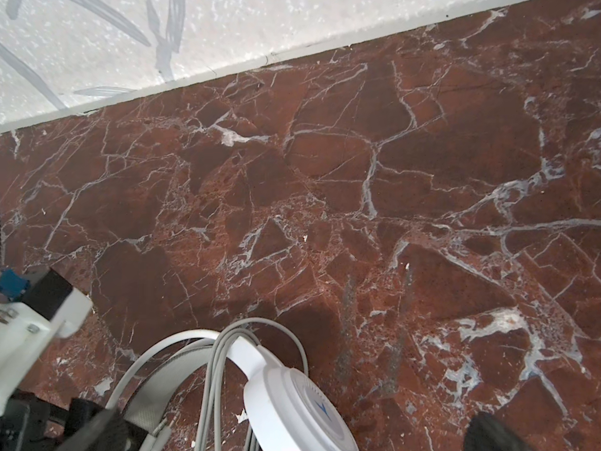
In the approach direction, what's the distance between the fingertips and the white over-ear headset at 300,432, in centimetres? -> 7.1 cm.
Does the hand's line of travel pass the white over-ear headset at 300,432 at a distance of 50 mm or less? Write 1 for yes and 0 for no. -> 0
